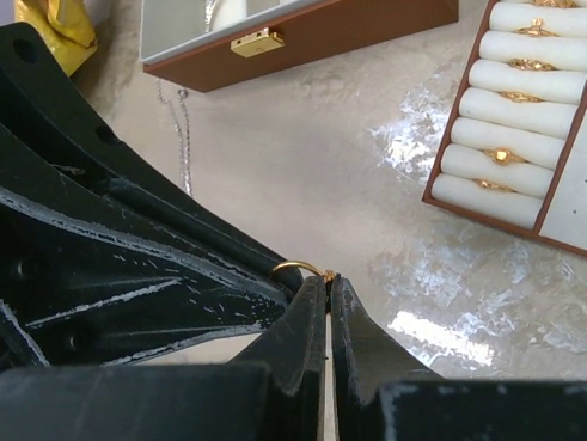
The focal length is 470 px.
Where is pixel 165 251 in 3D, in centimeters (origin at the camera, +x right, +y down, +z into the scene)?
(-3.6, 0.9, 13.8)

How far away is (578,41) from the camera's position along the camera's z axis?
8.06 inches

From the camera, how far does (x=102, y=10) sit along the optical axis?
54.4 centimetres

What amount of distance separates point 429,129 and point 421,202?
4.3cm

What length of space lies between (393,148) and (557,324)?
13.6cm

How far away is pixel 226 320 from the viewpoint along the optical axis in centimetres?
15.1

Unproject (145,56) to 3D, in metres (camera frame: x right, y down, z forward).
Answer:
(-0.111, -0.124, 0.367)

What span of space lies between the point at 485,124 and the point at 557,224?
0.201ft

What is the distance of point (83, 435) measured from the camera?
0.032 m

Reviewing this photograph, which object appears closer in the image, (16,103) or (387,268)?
(16,103)

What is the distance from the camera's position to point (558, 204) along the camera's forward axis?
0.667 feet

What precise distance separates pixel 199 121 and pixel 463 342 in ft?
0.935

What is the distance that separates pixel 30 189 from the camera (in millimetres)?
127

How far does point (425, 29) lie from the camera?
0.914 feet

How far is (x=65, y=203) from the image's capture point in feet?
0.427

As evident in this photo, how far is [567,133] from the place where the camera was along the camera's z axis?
20.6 cm

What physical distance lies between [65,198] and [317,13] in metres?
0.193

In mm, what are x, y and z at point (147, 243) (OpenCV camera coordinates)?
(-41, 6, 136)

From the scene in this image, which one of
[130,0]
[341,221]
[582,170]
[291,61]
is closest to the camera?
[582,170]

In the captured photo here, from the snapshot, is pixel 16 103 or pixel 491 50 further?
pixel 491 50

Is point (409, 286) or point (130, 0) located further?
point (130, 0)

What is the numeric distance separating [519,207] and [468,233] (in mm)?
42

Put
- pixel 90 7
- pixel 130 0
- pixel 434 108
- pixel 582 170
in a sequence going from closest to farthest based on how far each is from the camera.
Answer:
pixel 582 170, pixel 434 108, pixel 130 0, pixel 90 7
